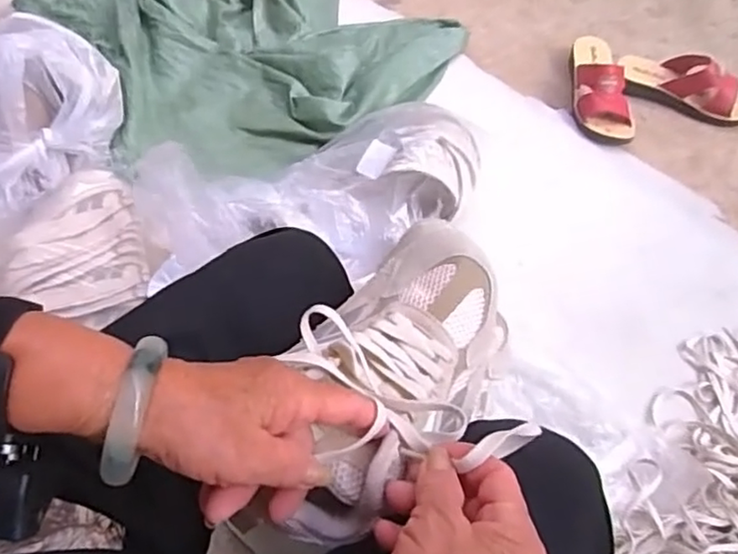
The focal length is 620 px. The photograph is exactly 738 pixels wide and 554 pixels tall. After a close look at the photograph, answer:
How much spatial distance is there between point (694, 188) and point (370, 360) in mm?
853

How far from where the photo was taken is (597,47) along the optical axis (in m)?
1.121

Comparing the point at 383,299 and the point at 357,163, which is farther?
the point at 357,163

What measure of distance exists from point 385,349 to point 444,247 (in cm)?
8.8

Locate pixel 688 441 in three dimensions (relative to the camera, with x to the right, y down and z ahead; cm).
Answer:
(39.5, 20.4, 79.7)

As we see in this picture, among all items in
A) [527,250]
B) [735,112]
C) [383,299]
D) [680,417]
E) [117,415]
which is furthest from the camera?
[735,112]

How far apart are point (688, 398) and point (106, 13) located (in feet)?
3.750

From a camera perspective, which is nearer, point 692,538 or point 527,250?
point 692,538

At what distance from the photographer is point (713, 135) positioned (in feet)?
3.540

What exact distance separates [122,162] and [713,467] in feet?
2.849

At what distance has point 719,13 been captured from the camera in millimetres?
1249

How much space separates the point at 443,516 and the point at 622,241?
0.777 metres

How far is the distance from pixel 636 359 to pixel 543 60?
1.916 feet

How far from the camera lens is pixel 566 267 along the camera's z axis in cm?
95.1

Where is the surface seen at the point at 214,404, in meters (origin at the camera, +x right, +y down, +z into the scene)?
(-0.068, 0.055, 0.270)

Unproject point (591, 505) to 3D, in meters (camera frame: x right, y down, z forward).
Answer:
(0.131, 0.135, 0.378)

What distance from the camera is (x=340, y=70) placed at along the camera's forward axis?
1004 millimetres

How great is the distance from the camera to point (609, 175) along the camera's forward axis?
100.2 cm

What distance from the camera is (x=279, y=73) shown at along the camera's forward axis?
105.5cm

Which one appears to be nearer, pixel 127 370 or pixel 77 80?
pixel 127 370

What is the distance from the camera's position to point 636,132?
1.043 meters

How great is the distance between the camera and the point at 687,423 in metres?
0.816

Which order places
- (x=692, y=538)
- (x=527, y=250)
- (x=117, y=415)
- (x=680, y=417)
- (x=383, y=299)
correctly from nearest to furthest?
(x=117, y=415)
(x=383, y=299)
(x=692, y=538)
(x=680, y=417)
(x=527, y=250)
